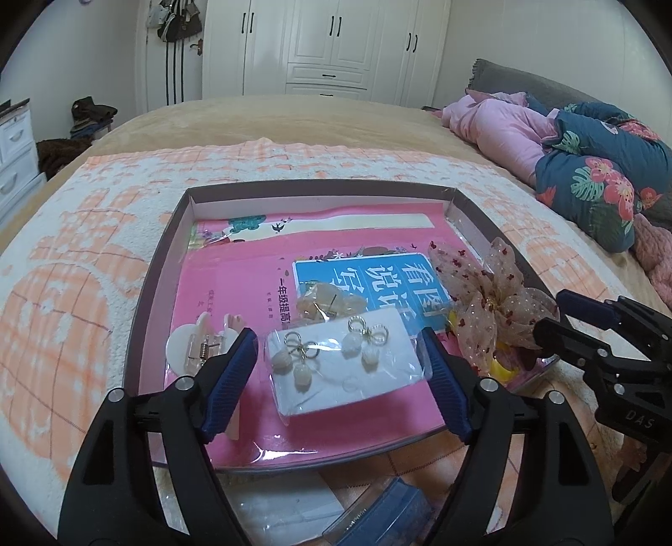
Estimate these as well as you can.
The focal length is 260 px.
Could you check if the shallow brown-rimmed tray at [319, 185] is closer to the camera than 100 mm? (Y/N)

N.

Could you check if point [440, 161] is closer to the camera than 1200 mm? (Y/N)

Y.

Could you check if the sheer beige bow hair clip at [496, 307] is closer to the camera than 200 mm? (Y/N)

Y.

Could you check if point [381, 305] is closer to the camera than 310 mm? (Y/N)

Y.

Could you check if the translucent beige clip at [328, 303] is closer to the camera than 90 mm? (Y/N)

N.

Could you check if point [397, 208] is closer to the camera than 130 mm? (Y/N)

N.

